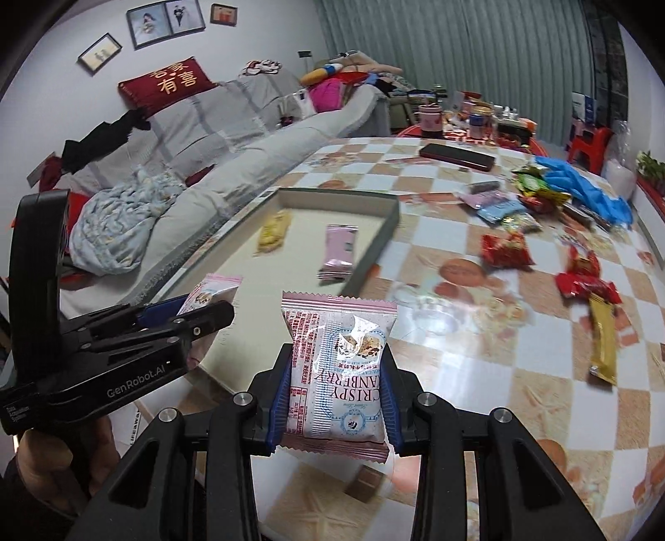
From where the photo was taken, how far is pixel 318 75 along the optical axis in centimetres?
155.2

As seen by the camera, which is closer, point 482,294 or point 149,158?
point 482,294

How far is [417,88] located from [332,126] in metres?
1.809

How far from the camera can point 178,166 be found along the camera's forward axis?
1.188m

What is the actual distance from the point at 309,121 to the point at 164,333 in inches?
70.17

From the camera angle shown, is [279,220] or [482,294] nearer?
[482,294]

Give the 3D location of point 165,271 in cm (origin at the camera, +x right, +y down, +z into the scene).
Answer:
(-63.8, -5.1, 81.1)

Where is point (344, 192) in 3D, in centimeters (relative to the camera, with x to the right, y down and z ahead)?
(1.3, -12.9, 34.5)

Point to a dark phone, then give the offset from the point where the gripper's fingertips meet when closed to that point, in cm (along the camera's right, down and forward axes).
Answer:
[457, 156], offset (24.9, -29.8, 30.5)

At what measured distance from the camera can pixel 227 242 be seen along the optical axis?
1.105ft

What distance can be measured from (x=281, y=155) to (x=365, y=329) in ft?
4.292

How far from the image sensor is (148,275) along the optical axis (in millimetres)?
750

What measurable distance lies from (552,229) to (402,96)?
2.338 meters

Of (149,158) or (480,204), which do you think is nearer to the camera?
(480,204)

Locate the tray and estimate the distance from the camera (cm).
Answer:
[376,246], 26.8 cm

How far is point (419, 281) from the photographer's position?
0.249 meters

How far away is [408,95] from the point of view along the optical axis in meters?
1.115

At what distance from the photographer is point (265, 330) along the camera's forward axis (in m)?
0.241

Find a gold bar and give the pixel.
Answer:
(603, 341)

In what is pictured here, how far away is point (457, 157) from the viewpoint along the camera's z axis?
432 mm
